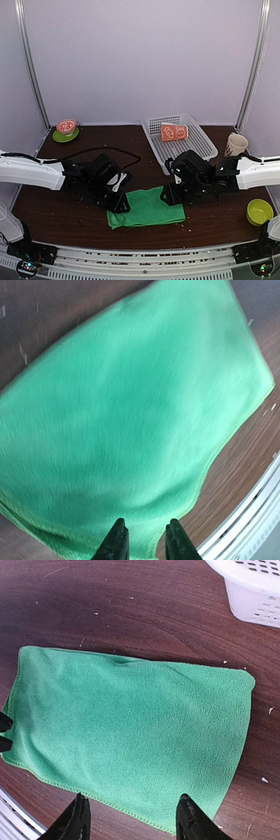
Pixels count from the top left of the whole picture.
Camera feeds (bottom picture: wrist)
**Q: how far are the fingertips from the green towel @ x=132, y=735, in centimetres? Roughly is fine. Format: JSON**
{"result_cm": 9}

